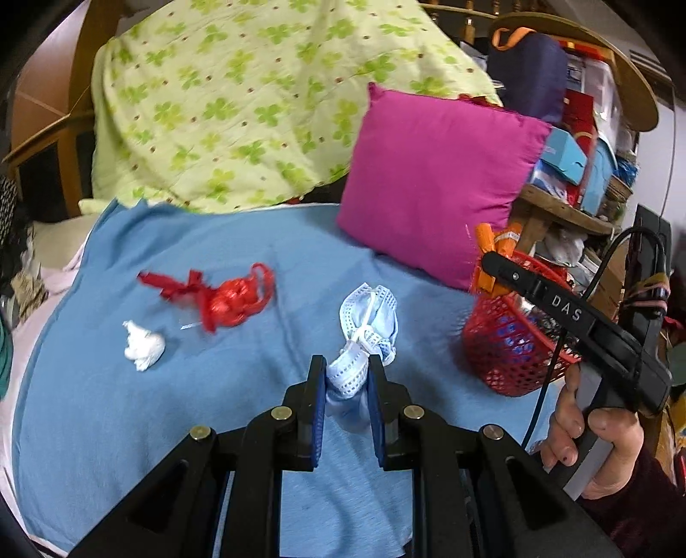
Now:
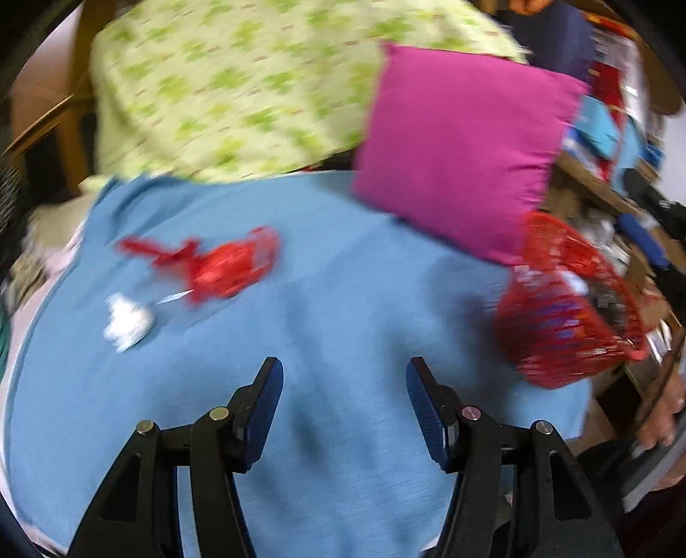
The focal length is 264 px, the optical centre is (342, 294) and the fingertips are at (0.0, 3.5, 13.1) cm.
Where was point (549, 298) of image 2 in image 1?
[503, 321]
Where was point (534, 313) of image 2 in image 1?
[493, 334]
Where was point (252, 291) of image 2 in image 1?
[256, 320]
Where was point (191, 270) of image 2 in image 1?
[203, 302]
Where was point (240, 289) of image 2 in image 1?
[244, 319]
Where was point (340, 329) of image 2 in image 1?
[333, 352]
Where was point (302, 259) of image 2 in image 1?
[296, 291]
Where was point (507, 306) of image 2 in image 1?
[471, 328]
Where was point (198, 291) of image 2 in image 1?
[211, 321]
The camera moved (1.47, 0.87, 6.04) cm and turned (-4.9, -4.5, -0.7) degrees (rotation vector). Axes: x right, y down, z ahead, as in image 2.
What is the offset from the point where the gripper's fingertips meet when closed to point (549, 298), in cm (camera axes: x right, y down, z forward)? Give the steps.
Match in image 1: (503, 321)
Lens distortion: too large to triangulate
Depth by eye: about 19.4 cm
Right of the camera: about 19.7 cm
Down from the camera: about 0.3 cm
From the fingertips = (right, down, depth) - fingertips = (19.7, 0.3, 19.4) - (0.0, 3.5, 13.1) = (19.7, -3.2, 6.3) cm
Between the fingers? no
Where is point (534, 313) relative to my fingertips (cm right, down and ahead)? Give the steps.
Match in image 1: (493, 334)
Lens distortion: too large to triangulate
Depth by eye: about 22.1 cm
Right of the camera: about 20.1 cm
Down from the camera: about 2.0 cm
From the fingertips = (right, down, depth) - fingertips = (20.1, 2.0, 22.1) - (0.0, 3.5, 13.1) = (20.1, -1.5, 9.0) cm
Between the fingers? no
